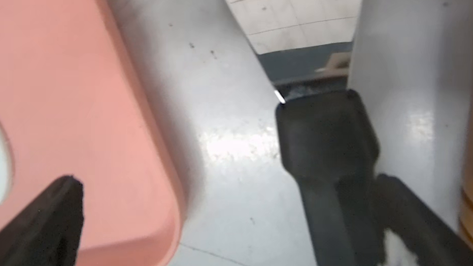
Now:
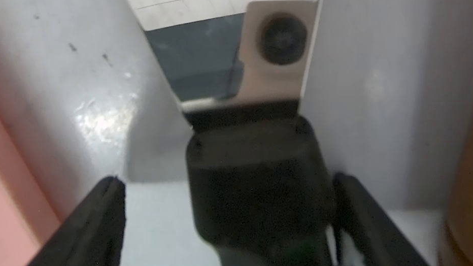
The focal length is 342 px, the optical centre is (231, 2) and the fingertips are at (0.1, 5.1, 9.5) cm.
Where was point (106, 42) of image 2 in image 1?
[213, 42]
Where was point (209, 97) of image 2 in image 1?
[288, 78]
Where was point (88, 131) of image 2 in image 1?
[198, 102]
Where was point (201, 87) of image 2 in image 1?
[282, 71]
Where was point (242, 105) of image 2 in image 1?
[310, 81]
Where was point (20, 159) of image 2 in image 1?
[154, 119]
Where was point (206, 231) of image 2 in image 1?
[288, 163]
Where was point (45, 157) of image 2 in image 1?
[169, 119]
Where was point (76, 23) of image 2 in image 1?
[195, 29]
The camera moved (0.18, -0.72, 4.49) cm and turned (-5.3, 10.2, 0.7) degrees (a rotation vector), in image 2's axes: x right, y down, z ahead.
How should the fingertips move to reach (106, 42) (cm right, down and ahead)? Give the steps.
Same point in image 1: (213, 42)
Lens distortion: small
Corrected for the turn = (213, 42) rotated by (5.3, -10.2, -0.7) degrees = (151, 11)
Parallax in x = 151 − 106 = 45 px
Pixels from centre = 151 − 231 = -80 px
Depth = (focal length × move right − pixels from centre × move ahead) ÷ parallax = (342 × 0.18 − (-80) × 4.49) ÷ 45 = (61.56 − (-359.2)) ÷ 45 = 420.76 ÷ 45 = 9.4 cm
Right of the camera = (x − centre x) × depth ÷ focal length = (106 − 231) × 9.4 ÷ 342 = -3.4 cm
Down from the camera = (y − centre y) × depth ÷ focal length = (42 − 2) × 9.4 ÷ 342 = 1.1 cm
Offset = (right, down, depth) − fingertips = (-3.4, 1.1, 9.4) − (0.1, 5.1, 9.5) = (-3.5, -4.0, -0.1) cm
Between the fingers? no
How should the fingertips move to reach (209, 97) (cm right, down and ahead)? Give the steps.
Same point in image 1: (288, 78)
Lens distortion: small
Corrected for the turn = (288, 78) rotated by (5.3, -10.2, -0.7) degrees = (227, 44)
Parallax in y = 44 − 97 = -53 px
Pixels from centre = 44 − 2 = 42 px
Depth = (focal length × move down − pixels from centre × move ahead) ÷ parallax = (342 × (-0.72) − 42 × 4.49) ÷ (-53) = (-246.24 − 188.58) ÷ (-53) = -434.82 ÷ (-53) = 8.2 cm
Right of the camera ≈ -0.5 cm
Down from the camera ≈ 2.1 cm
Offset = (right, down, depth) − fingertips = (-0.5, 2.1, 8.2) − (0.1, 5.1, 9.5) = (-0.6, -3.0, -1.3) cm
Between the fingers? no
